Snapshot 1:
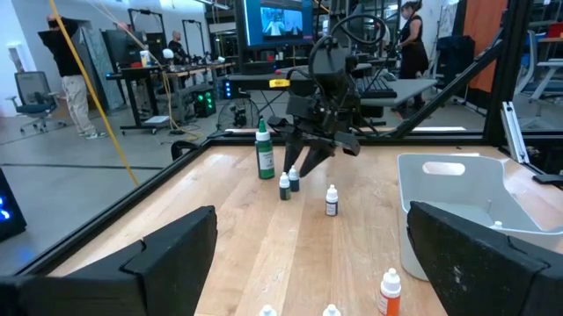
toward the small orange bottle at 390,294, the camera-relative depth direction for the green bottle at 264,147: closer
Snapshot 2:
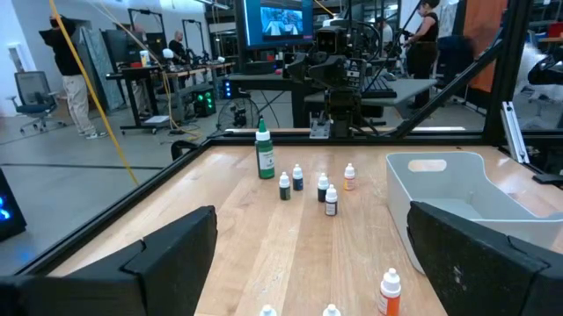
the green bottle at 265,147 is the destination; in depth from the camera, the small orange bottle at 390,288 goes farther
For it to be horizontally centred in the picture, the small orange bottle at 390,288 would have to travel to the left.
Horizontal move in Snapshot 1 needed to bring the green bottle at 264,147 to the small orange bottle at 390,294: right.
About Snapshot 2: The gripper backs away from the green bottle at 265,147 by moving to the right.
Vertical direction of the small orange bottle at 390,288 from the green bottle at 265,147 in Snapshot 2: down
